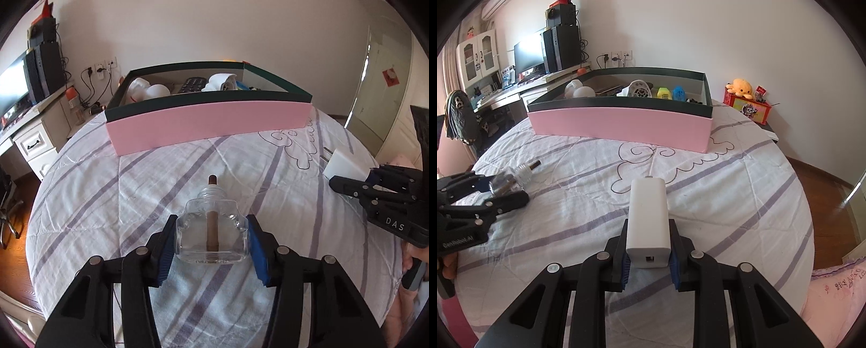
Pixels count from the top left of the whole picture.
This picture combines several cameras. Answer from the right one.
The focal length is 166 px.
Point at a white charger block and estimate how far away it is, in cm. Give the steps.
Pixel: (648, 214)
Edge pixels: (627, 224), (668, 220)
Span in pixels = sqrt((668 - 627)^2 + (224 - 220)^2) = 41 px
Real span: about 2.2 cm
Distance from the camera = focal length * real span / span in pixels = 166 * 2.2 / 41 = 8.9 cm
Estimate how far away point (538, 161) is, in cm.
17.1
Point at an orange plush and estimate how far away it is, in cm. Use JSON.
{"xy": [740, 85], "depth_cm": 82.3}
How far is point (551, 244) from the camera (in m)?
0.11
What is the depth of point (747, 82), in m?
0.81
